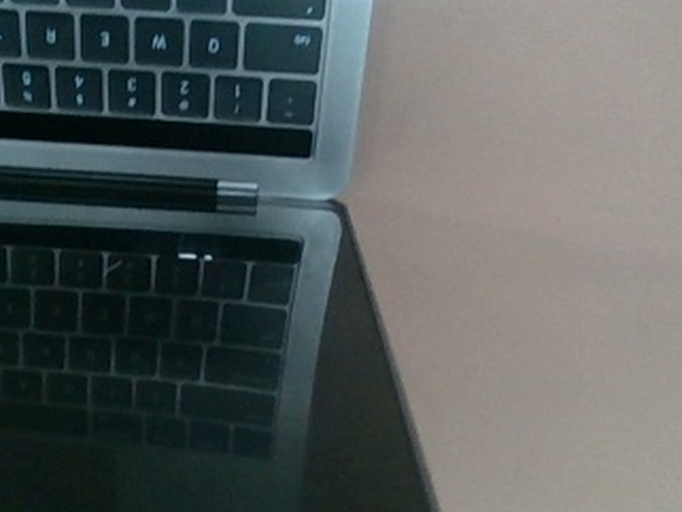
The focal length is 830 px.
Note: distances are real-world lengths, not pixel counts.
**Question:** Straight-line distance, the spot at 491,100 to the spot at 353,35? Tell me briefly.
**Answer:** Roughly 5.7 centimeters.

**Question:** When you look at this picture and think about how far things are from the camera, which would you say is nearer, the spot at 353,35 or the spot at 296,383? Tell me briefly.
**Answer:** The spot at 296,383 is nearer the lens.

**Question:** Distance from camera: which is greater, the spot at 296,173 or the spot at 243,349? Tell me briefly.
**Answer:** That's the spot at 296,173.

